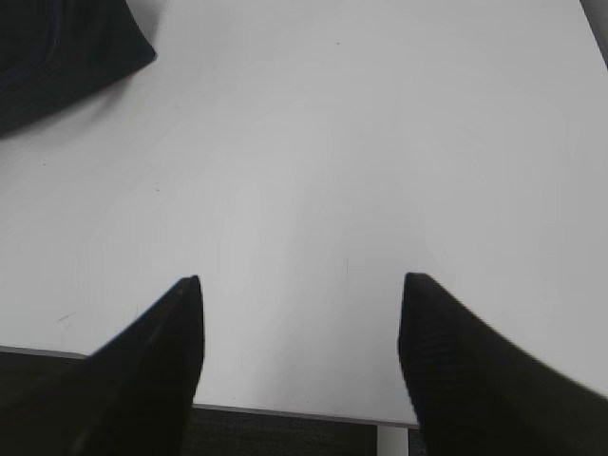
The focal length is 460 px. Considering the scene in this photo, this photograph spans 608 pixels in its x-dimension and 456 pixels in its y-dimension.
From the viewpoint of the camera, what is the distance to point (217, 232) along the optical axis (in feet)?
1.267

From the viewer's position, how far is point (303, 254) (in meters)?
0.377

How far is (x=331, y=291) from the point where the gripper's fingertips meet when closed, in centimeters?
24.3

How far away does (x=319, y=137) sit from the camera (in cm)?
44.6

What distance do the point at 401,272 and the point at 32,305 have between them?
280 millimetres

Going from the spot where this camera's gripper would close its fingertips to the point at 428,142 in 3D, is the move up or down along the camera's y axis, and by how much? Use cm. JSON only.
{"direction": "up", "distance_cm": 9.1}

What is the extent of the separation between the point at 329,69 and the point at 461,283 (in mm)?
265

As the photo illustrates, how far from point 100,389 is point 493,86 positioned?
0.502m

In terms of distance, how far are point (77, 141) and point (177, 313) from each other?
1.295 ft

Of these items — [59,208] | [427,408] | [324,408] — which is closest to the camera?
[427,408]

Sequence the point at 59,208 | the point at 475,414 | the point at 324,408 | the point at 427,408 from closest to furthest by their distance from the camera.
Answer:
the point at 475,414 → the point at 427,408 → the point at 324,408 → the point at 59,208

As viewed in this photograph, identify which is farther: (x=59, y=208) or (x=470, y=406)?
(x=59, y=208)

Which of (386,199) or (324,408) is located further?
(386,199)

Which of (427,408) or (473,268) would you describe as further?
(473,268)

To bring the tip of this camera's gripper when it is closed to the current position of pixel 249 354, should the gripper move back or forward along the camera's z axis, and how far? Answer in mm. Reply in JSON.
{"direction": "forward", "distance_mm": 212}

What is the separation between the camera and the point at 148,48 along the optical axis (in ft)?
1.645

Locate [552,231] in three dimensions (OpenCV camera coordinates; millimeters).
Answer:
(206, 17, 393)

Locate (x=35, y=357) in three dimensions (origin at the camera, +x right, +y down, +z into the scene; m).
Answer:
(-0.193, 0.105, 0.336)

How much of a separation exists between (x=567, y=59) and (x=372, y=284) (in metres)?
0.361

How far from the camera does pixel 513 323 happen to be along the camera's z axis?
349 mm

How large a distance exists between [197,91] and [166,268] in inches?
7.79

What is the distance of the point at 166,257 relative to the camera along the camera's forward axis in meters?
0.372

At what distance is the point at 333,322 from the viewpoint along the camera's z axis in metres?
0.347

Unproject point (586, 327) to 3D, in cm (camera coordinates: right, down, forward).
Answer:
(20.8, 8.6, 34.8)

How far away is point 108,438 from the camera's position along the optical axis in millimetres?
64

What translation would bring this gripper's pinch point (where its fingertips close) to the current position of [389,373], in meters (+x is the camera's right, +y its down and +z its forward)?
(0.059, 0.089, 0.206)

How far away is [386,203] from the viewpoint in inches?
15.98
